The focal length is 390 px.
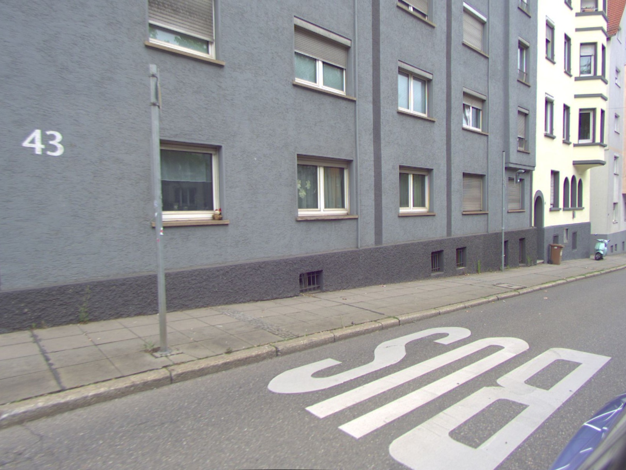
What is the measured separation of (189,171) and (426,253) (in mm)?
7295

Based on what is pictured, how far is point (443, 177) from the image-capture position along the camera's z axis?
12037mm

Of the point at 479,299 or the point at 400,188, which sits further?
the point at 400,188

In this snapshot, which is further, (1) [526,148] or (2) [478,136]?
(1) [526,148]

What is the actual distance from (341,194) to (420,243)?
10.1 feet

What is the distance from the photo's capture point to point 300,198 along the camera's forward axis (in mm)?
8423

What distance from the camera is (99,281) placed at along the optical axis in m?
5.24

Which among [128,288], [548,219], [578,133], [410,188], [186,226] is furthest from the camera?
[578,133]

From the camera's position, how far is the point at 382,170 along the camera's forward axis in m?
9.92

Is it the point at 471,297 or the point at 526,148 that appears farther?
the point at 526,148

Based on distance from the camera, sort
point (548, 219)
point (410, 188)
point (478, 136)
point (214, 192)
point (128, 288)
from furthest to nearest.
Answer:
point (548, 219) > point (478, 136) > point (410, 188) > point (214, 192) > point (128, 288)

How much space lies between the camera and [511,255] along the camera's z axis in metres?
15.7

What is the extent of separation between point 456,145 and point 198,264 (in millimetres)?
9450

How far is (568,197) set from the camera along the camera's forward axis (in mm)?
21607

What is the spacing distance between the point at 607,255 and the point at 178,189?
87.4 ft

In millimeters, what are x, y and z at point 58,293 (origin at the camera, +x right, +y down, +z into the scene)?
(-3352, 747, 4880)

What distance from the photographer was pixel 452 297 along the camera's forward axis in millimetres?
8442

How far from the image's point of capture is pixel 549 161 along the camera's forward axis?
18725 mm

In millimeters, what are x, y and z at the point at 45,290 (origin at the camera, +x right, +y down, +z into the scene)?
(-3445, 694, 4774)

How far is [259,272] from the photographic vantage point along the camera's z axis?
23.6 ft

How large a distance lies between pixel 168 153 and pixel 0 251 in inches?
110

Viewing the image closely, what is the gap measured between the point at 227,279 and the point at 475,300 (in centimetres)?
521

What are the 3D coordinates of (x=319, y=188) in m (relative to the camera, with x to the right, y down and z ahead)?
(0.13, -0.99, 8.67)
